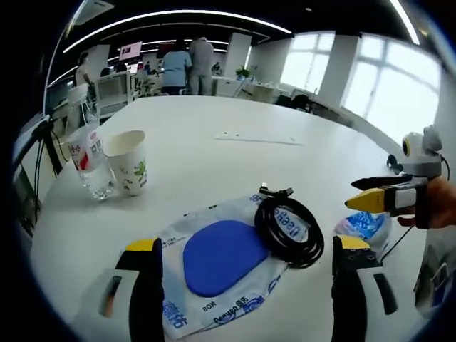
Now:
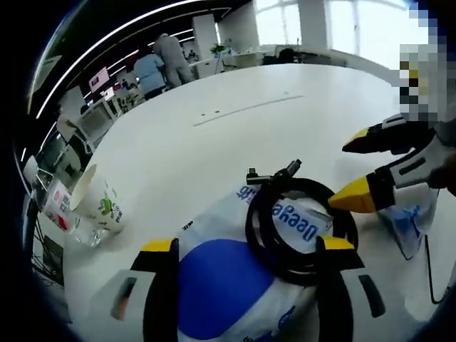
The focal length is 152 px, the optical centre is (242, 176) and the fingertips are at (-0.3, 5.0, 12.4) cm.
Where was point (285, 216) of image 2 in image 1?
[280, 217]
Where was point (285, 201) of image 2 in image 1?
[281, 209]
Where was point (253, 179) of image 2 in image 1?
[264, 190]
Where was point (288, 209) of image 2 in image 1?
[283, 213]
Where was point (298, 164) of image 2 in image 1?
[292, 191]
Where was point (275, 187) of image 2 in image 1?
[275, 200]
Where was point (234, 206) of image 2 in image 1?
[247, 205]
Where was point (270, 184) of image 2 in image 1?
[273, 197]
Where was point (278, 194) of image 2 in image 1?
[277, 205]
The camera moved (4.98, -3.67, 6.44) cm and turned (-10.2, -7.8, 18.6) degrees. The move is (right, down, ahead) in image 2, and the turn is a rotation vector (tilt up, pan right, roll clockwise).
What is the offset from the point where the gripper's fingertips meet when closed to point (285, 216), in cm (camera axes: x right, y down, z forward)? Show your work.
Match in image 1: (280, 217)
Lens distortion: small
With the camera's turn undone = (280, 217) rotated by (10.2, 7.8, -18.6) degrees = (309, 173)
Parallax in y = 173 - 216 = -43 px
Pixels from centre = 173 - 176 = -3 px
Depth = (focal length × move down - pixels from centre × move ahead) / parallax = (152 × (-3.67) - (-3) × 6.44) / (-43) = (-557.84 - (-19.32)) / (-43) = -538.52 / (-43) = 12.5 cm
Right of the camera ≈ 3.7 cm
Down from the camera ≈ 3.5 cm
From the fingertips = (right, down, depth) - fingertips = (3.7, 3.5, 12.5) - (-0.3, 5.0, 12.4) = (4.0, -1.5, 0.1) cm
Between the fingers? maybe
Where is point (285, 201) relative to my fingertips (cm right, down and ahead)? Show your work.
Match in image 1: (281, 209)
Lens distortion: small
With the camera's turn undone = (281, 209) rotated by (10.2, 7.8, -18.6) degrees = (307, 165)
Parallax in y = 165 - 201 = -36 px
Pixels from centre = 165 - 176 = -11 px
Depth = (focal length × move down - pixels from centre × move ahead) / parallax = (152 × (-3.67) - (-11) × 6.44) / (-36) = (-557.84 - (-70.84)) / (-36) = -487 / (-36) = 13.5 cm
Right of the camera ≈ 4.0 cm
Down from the camera ≈ 2.4 cm
From the fingertips = (right, down, depth) - fingertips = (4.0, 2.4, 13.5) - (-0.3, 5.0, 12.4) = (4.3, -2.6, 1.1) cm
Between the fingers? no
